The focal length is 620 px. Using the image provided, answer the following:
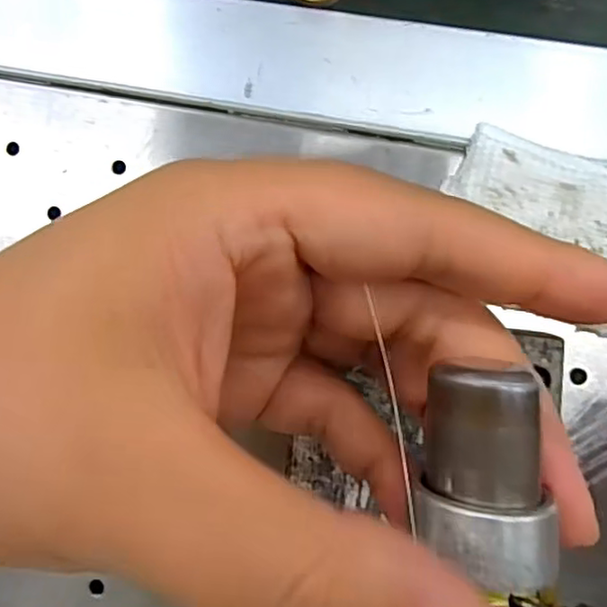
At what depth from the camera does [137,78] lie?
0.204m

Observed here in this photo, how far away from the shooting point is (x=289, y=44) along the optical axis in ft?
0.662

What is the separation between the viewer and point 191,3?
0.657 feet

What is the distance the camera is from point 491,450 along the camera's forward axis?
0.117 meters

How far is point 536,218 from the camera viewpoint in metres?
0.197

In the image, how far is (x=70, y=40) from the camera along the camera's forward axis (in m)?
0.204

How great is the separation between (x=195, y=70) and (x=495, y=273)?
13.4 cm

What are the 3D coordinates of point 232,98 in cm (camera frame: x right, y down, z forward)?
(-2.5, -7.1, 20.3)

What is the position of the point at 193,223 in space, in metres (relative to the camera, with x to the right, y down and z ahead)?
(-0.020, -0.015, 0.106)

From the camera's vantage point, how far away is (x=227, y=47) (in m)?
0.202

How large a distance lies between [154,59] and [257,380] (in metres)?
0.122

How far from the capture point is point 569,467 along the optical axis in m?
0.126

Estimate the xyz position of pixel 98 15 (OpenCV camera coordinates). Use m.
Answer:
(-0.074, -0.103, 0.202)

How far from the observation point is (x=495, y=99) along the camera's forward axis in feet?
0.659

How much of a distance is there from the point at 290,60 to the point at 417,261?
4.62 inches

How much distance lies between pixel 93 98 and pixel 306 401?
132 millimetres
